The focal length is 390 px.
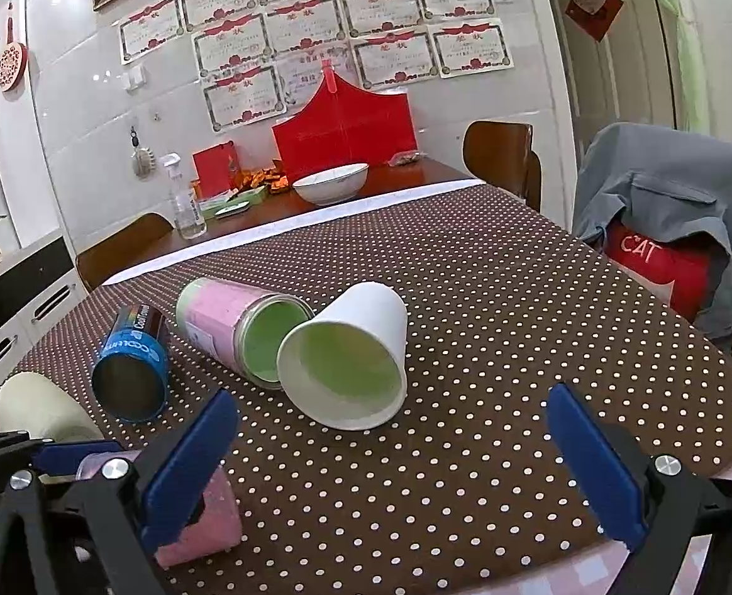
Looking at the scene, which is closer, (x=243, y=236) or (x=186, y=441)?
(x=186, y=441)

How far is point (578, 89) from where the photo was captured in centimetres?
186.7

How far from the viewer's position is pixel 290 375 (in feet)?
0.735

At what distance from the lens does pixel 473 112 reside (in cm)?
123.1

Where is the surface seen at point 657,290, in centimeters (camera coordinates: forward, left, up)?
(44.6, -42.0, 0.5)

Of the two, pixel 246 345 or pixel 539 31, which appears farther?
pixel 539 31

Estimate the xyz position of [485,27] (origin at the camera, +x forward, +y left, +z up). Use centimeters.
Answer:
(109.1, -41.4, 95.8)

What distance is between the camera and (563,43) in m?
1.726

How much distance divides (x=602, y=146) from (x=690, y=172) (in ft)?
0.725

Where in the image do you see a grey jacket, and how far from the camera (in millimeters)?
(698, 229), 342 millimeters

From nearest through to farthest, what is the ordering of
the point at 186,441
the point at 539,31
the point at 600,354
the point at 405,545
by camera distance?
the point at 186,441
the point at 405,545
the point at 600,354
the point at 539,31

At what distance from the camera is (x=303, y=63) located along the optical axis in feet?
3.719

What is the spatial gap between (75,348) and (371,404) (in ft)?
1.546

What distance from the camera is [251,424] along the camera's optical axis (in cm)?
24.6

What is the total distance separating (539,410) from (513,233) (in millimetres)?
267

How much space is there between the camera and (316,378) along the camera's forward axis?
0.778 ft

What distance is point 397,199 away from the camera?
0.663m

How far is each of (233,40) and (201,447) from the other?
4.631 feet
